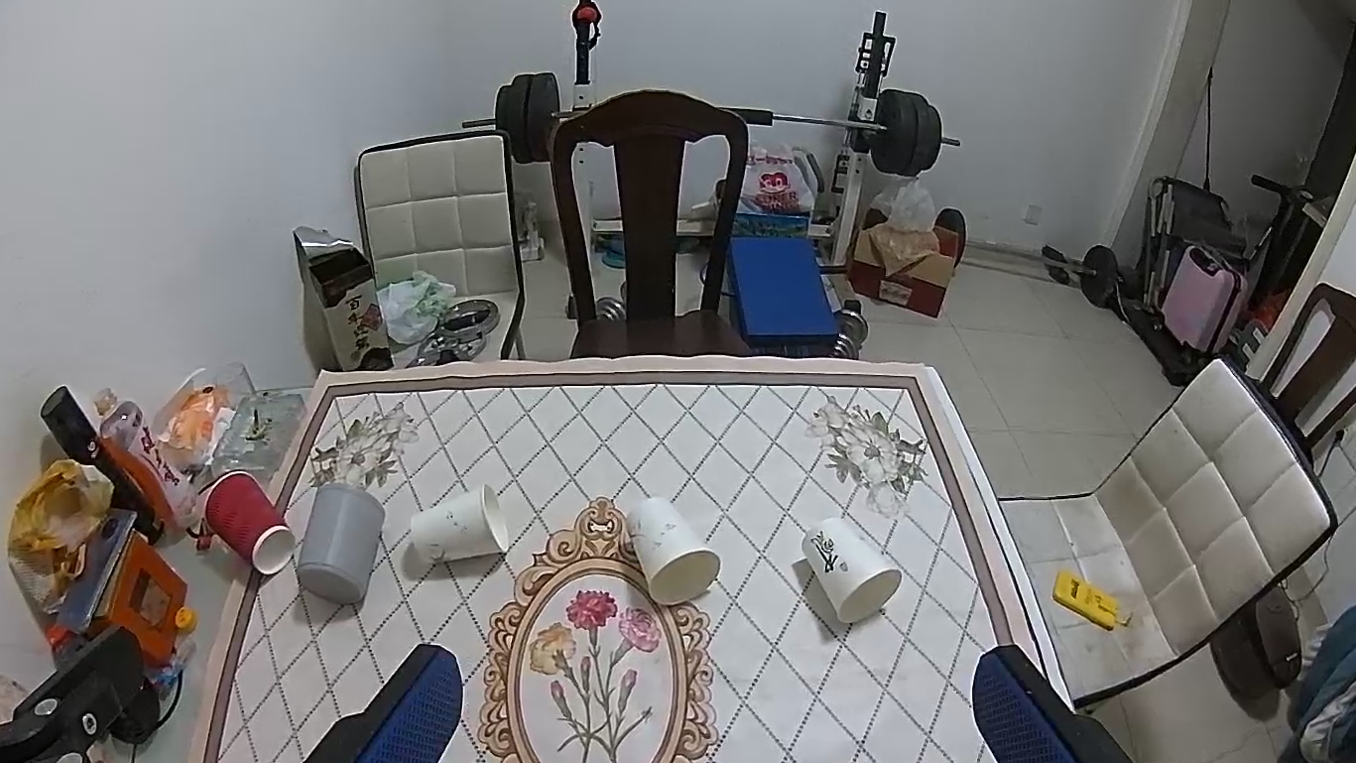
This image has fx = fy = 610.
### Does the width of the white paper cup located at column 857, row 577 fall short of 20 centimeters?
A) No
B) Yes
B) Yes

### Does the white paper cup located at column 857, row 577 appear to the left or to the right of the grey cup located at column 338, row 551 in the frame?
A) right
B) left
A) right

